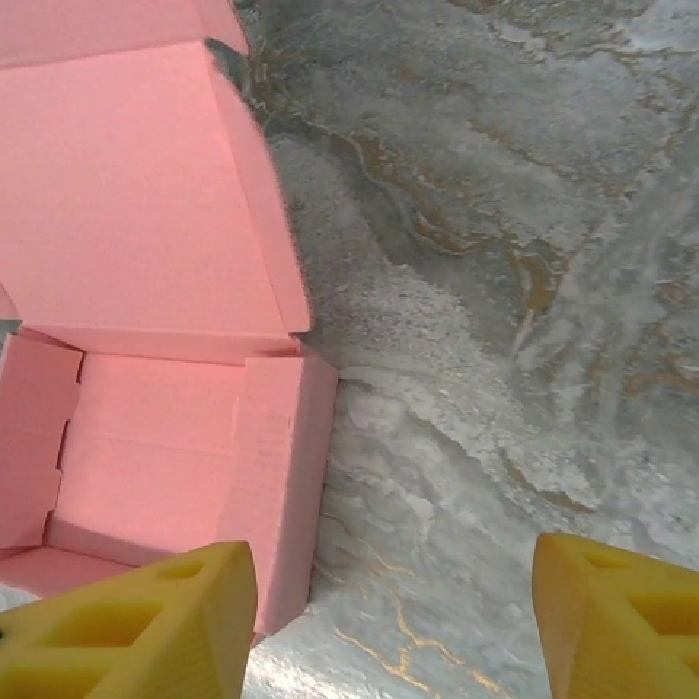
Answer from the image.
How far past the fingertips, in the pointing direction, is the open tray at <153, 468>?
15.0 cm or so.
How far left or right should I steer the arm to line up with the open tray at <153, 468>?
Something like 11.2 cm left.
